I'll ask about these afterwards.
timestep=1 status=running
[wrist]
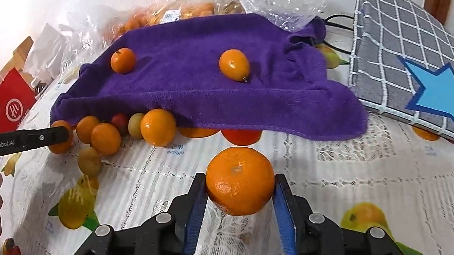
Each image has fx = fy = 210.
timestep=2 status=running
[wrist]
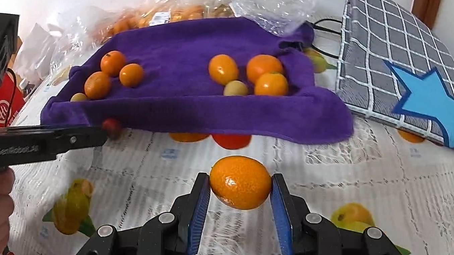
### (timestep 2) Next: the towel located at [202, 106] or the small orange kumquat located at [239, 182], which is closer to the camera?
The small orange kumquat

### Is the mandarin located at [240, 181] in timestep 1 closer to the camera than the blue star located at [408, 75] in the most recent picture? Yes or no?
Yes

